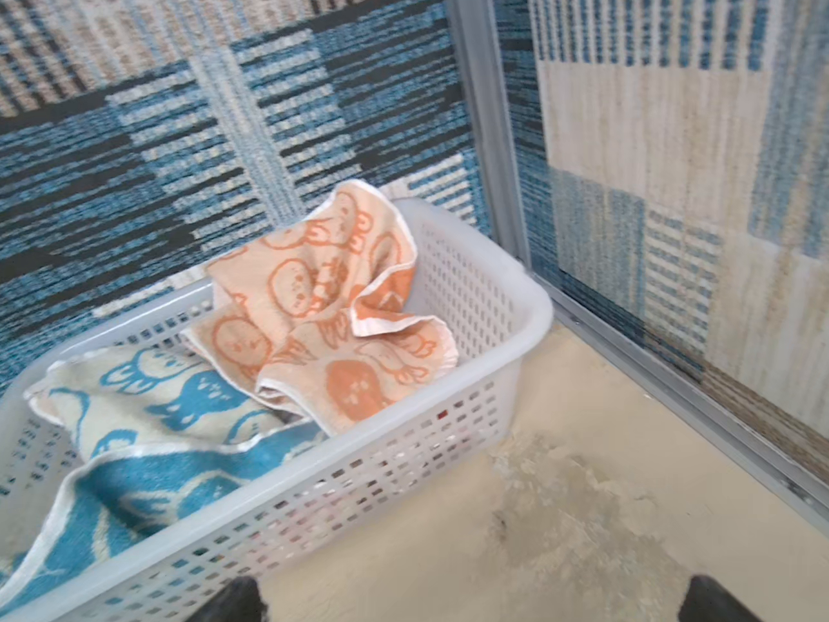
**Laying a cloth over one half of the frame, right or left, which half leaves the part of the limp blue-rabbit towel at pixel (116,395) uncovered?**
right

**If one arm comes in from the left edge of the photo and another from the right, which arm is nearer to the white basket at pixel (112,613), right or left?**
left

